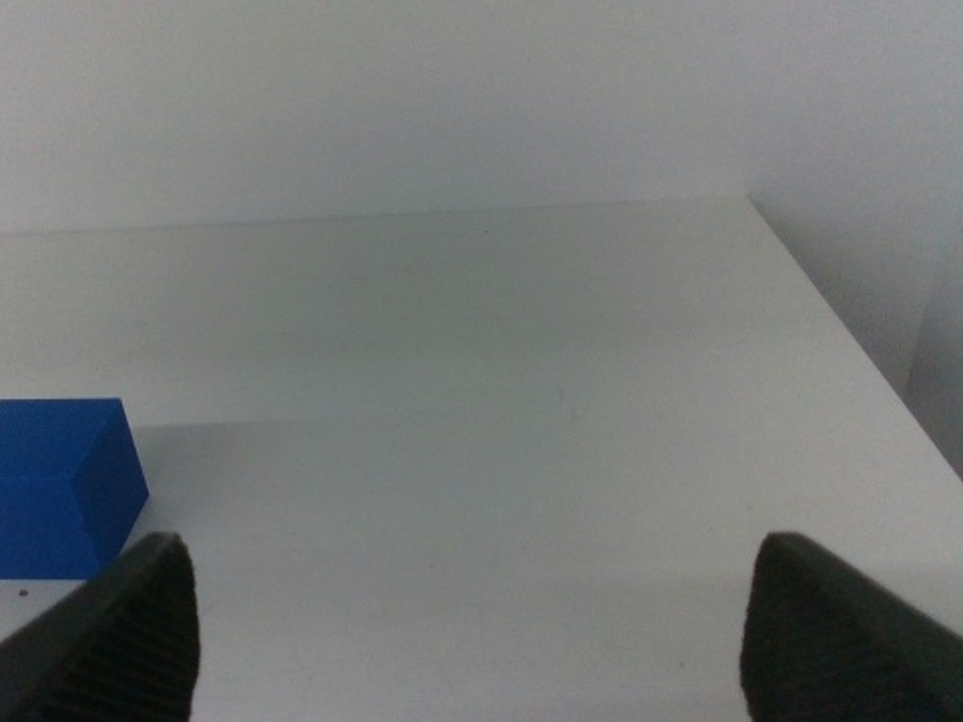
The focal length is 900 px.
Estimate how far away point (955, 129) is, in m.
0.599
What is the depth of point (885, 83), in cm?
58.4
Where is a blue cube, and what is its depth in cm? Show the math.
Location: (45, 488)
Edge pixels: (43, 400), (43, 578)
Size in the image = 578 − 400 = 178 px
True size ≈ 6.7 cm
Depth = focal length × true size ÷ size in the image = 900 × 6.7 ÷ 178 = 33.9 cm
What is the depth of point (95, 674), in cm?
8.7
